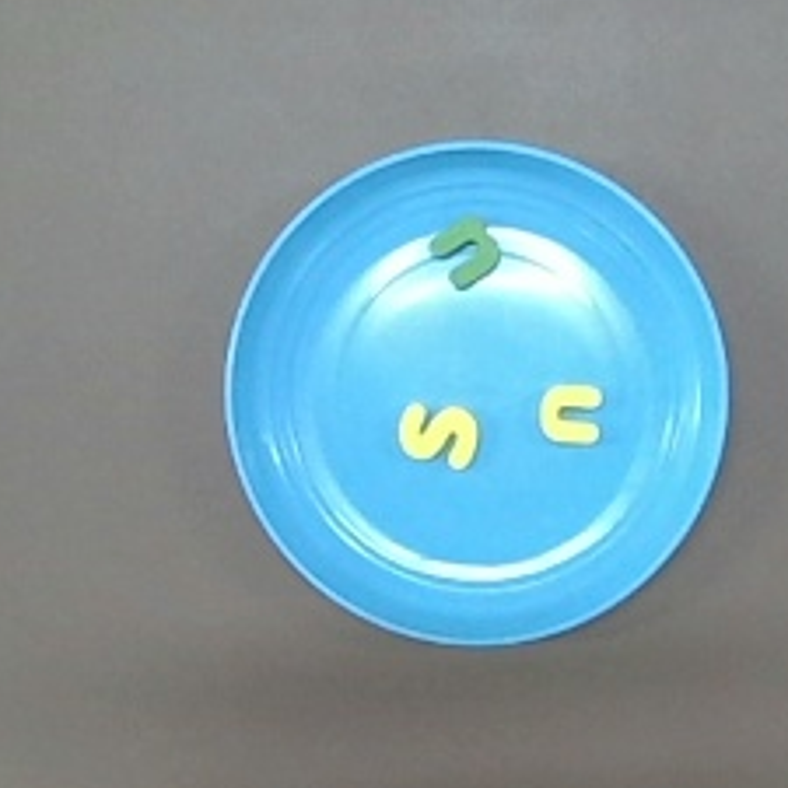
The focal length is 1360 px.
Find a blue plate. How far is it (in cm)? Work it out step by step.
Location: (334, 488)
Opposite edges: (225, 394), (730, 394)
Size in the image = 730 - 225 = 505 px
Real size ≈ 19.9 cm
Distance from the camera = focal length × real size / size in the image = 1360 × 19.9 / 505 = 53.6 cm
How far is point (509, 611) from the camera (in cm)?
55.2
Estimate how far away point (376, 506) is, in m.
0.556
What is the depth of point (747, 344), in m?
0.552
